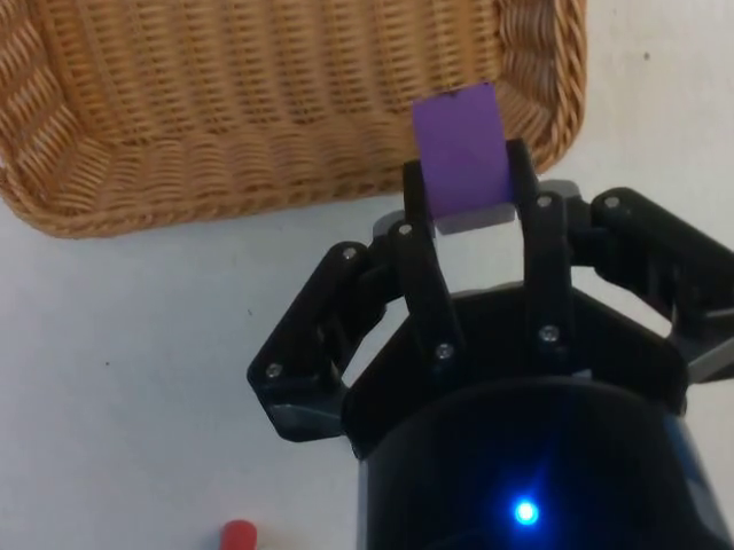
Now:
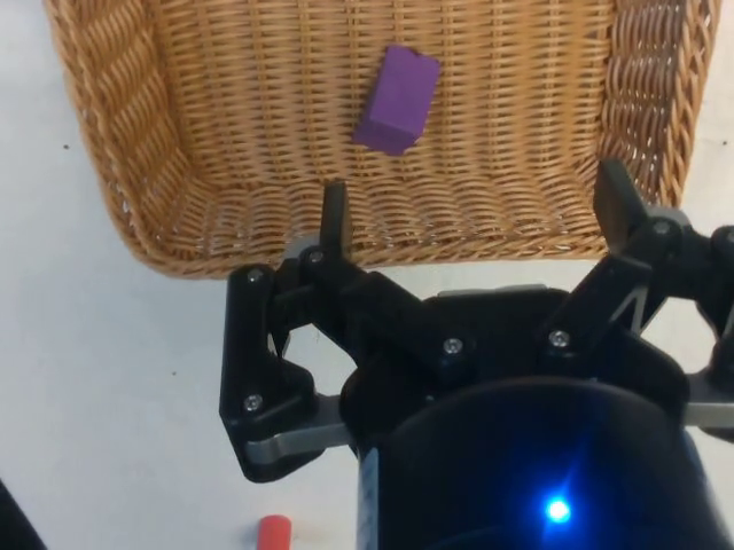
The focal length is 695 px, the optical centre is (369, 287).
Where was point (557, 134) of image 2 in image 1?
[457, 56]
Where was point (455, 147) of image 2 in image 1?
[352, 80]
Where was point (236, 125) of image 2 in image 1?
[120, 75]
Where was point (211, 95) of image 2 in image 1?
[89, 43]
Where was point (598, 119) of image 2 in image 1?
[497, 35]
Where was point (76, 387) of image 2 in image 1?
[9, 385]
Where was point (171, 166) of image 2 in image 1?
[56, 123]
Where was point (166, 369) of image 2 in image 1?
[98, 359]
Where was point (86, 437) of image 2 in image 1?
[29, 440]
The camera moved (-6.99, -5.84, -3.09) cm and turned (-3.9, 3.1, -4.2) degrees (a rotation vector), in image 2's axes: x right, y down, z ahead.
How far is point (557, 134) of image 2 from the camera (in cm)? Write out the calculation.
In image 1: (457, 56)
Lens distortion: small
With the camera's turn undone = (457, 56) rotated by (3.9, -3.1, 4.2) degrees = (439, 10)
Shift in y = 10 - 134 = -124 px
Pixels from centre = 10 - 287 = -277 px
Depth = (focal length * move down - pixels from centre * move ahead) / shift = (695 * (-5.84) - (-277) * (-3.09)) / (-124) = (-4058.8 - 855.93) / (-124) = -4914.73 / (-124) = 39.6 cm
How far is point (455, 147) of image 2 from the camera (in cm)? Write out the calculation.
In image 1: (352, 80)
Lens distortion: small
With the camera's turn undone = (352, 80) rotated by (3.9, -3.1, 4.2) degrees = (331, 25)
Shift in x = 331 - 455 = -124 px
Pixels from centre = 331 - 369 = -38 px
Depth = (focal length * move right - pixels from centre * move ahead) / shift = (695 * (-6.99) - (-38) * (-3.09)) / (-124) = (-4858.05 - 117.42) / (-124) = -4975.47 / (-124) = 40.1 cm
